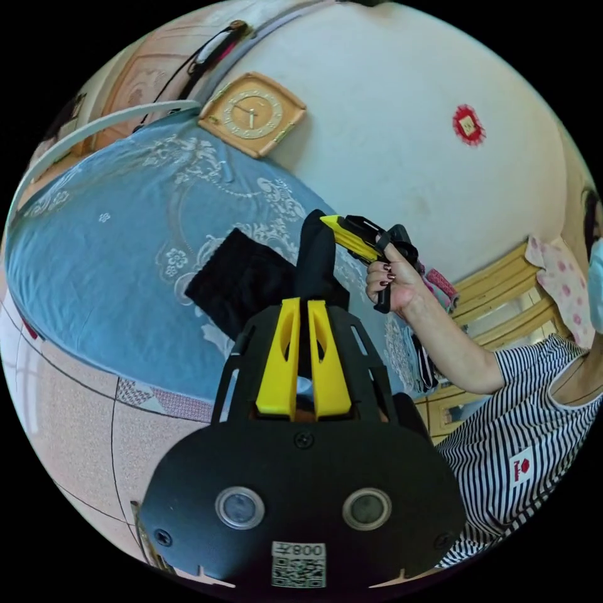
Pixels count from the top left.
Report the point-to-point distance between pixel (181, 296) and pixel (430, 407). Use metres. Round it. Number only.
2.27
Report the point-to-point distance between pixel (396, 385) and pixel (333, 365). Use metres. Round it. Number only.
0.81
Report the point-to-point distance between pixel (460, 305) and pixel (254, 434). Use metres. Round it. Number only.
2.29
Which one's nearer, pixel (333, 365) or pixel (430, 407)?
pixel (333, 365)
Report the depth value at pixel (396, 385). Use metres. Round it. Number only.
0.69
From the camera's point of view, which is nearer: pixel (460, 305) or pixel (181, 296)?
pixel (181, 296)
